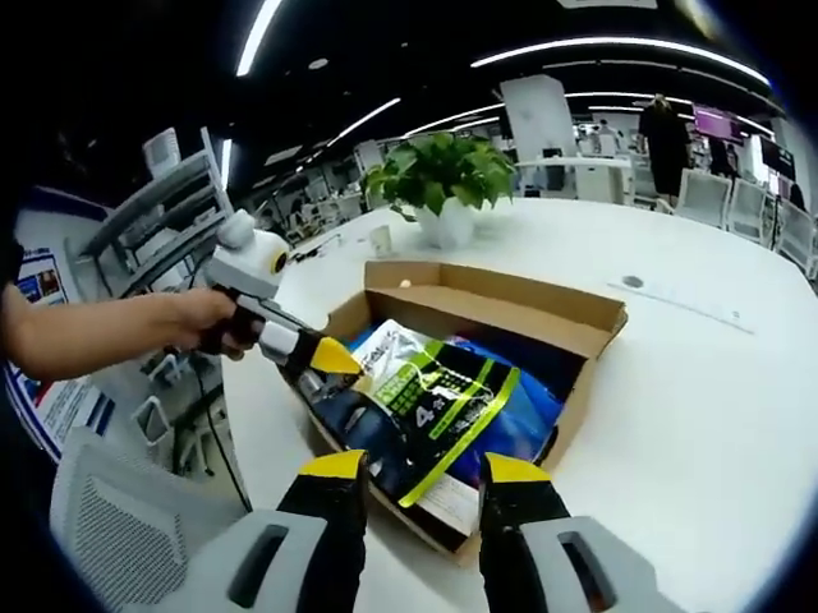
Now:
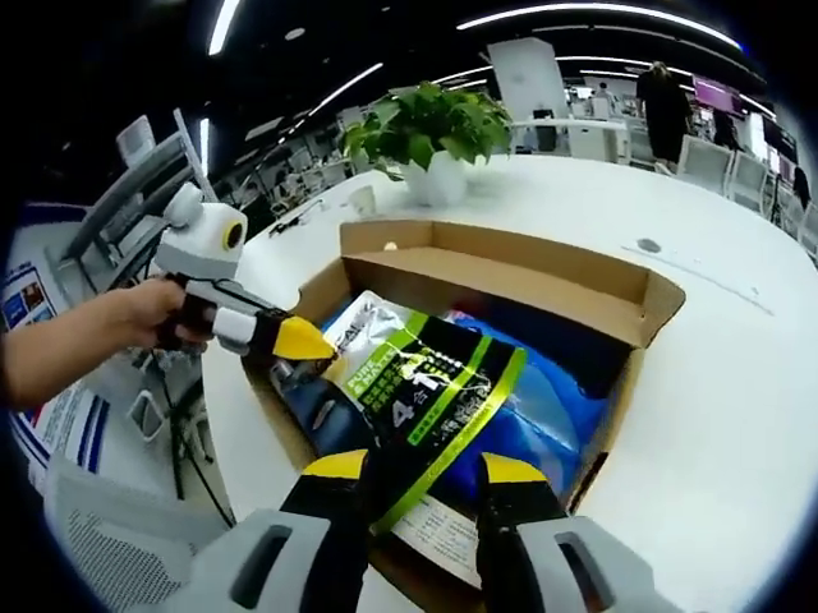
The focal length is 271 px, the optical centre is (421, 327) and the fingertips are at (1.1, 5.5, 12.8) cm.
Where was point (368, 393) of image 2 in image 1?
[395, 401]
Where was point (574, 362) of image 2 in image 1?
[545, 374]
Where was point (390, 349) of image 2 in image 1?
[412, 367]
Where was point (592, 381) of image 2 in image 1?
[560, 390]
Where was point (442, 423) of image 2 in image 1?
[456, 423]
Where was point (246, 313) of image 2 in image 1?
[290, 329]
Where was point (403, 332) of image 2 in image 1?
[422, 355]
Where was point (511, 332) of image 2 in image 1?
[503, 354]
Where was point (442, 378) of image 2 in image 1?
[456, 390]
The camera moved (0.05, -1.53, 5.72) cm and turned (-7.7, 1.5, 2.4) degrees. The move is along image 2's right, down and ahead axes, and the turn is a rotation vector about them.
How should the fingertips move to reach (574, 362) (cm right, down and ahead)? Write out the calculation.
Match in image 1: (545, 374)
Lens distortion: too large to triangulate
Depth ≈ 14.1 cm
Right of the camera ≈ 9.1 cm
Down from the camera ≈ 2.0 cm
From the fingertips = (right, down, depth) − fingertips = (9.1, 2.0, 14.1) − (1.1, 5.5, 12.8) = (8.0, -3.5, 1.3) cm
Is that point where the fingertips would close? no
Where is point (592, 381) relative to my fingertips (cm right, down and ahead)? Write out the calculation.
Match in image 1: (560, 390)
Lens distortion: too large to triangulate
Depth ≈ 13.5 cm
Right of the camera ≈ 10.1 cm
Down from the camera ≈ 3.2 cm
From the fingertips = (right, down, depth) − fingertips = (10.1, 3.2, 13.5) − (1.1, 5.5, 12.8) = (9.0, -2.3, 0.7) cm
Is that point where the fingertips would close? no
